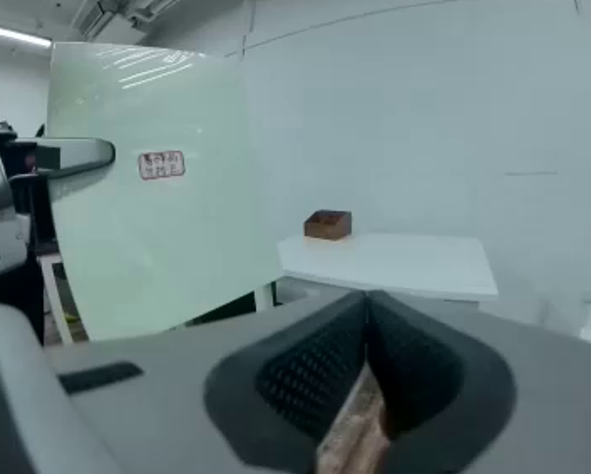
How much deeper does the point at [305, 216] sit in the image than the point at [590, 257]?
0.96 metres.
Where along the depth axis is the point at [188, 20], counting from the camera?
2.34 metres.
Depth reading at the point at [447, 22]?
0.93 metres.
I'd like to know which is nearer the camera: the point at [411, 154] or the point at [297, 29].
The point at [411, 154].
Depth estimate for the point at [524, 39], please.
0.71 metres.
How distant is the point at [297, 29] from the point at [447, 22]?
1.12 metres.
